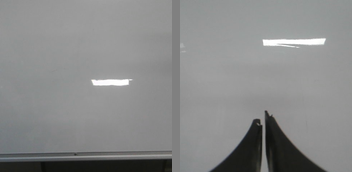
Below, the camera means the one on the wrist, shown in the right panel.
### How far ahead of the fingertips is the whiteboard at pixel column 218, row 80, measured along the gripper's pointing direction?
27.1cm

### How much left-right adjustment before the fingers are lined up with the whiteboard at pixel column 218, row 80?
Left 9.8cm

